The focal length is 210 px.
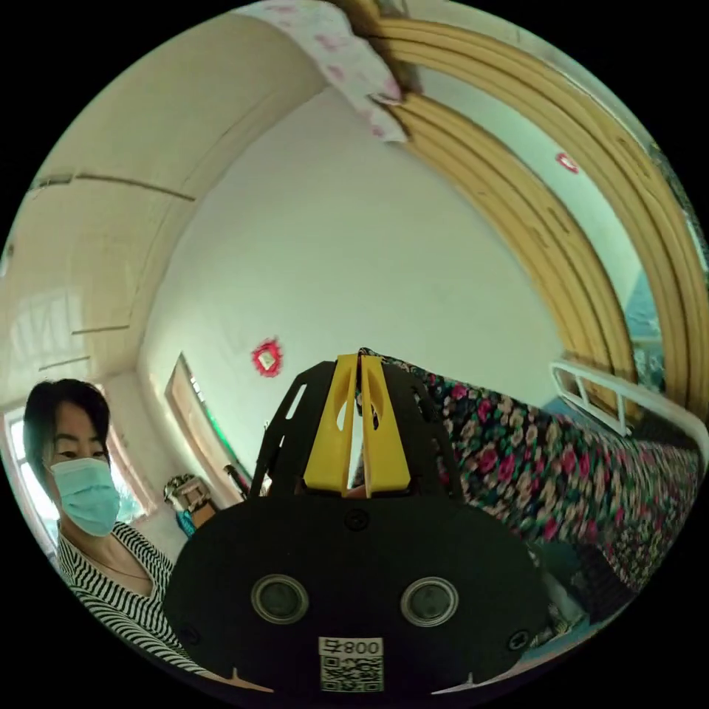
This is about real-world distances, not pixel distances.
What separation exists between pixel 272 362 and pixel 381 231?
1184 millimetres

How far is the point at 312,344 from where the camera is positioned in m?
1.356

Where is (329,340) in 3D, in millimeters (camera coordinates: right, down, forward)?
(-161, -132, 1313)

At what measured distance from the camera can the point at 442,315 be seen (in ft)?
3.535

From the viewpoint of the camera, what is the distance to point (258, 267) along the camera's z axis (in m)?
1.390

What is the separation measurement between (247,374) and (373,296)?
1.228 meters

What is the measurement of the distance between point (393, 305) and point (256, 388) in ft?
4.195

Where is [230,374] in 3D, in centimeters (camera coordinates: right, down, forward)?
(-114.5, 11.6, 169.2)

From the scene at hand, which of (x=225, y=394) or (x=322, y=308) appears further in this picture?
(x=225, y=394)

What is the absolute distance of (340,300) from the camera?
49.07 inches

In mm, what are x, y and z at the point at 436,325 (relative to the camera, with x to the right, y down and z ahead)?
(460, -202, 1096)

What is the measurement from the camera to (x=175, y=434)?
2.369 m

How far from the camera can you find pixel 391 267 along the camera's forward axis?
111.6 centimetres

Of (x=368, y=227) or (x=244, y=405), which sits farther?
(x=244, y=405)

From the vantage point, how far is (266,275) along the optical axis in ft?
4.532

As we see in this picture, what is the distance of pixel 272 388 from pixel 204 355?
93.0 centimetres

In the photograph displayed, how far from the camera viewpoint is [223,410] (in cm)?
184.5

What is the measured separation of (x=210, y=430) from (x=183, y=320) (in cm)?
130.9

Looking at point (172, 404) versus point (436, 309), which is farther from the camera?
point (172, 404)

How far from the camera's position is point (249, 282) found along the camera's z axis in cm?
143.3

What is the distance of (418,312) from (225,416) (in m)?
2.033
